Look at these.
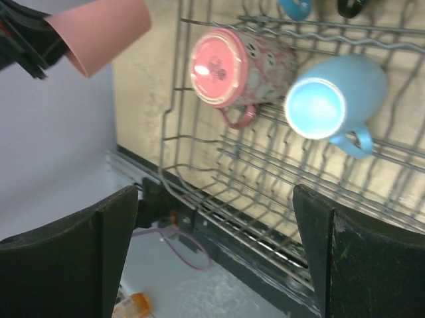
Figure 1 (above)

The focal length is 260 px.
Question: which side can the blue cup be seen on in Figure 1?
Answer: Right.

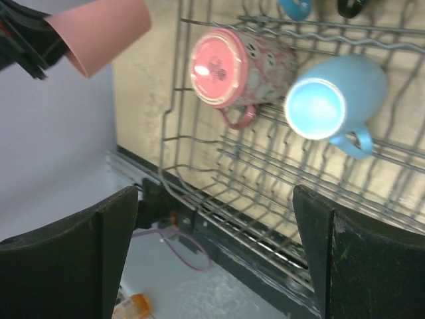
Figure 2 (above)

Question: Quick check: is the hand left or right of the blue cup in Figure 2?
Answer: Left.

